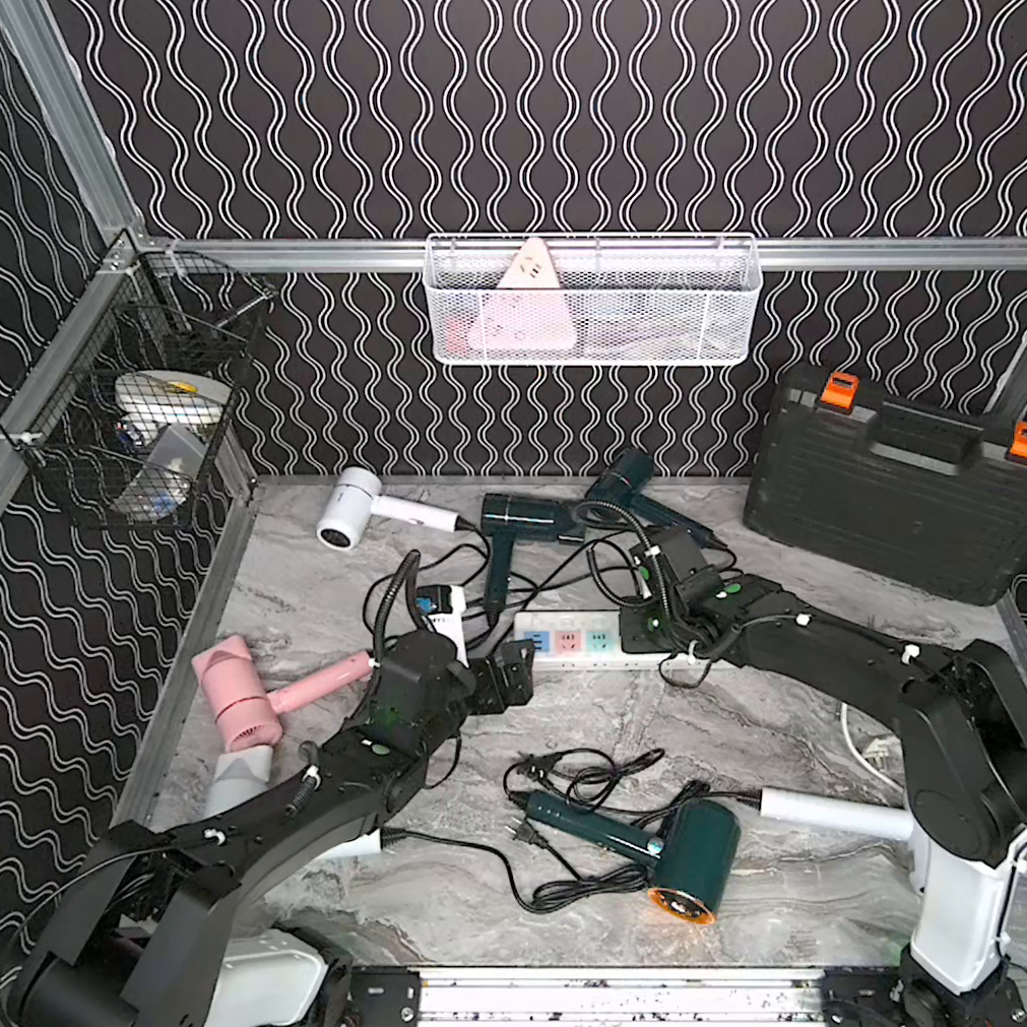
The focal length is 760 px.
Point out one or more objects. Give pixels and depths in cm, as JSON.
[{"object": "green dryer in front", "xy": [692, 854], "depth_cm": 81.5}, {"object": "black cord front green dryer", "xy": [599, 775], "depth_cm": 87.8}, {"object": "black plastic tool case", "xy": [953, 507], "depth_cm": 95.2}]
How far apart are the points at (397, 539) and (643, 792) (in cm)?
53.0
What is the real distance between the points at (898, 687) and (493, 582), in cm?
63.1
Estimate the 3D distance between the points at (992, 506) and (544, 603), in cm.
59.1
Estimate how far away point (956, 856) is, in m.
0.529
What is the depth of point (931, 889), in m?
0.610
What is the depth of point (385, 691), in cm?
66.8
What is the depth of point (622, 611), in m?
0.862
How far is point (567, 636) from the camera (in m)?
1.008
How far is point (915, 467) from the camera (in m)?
0.941
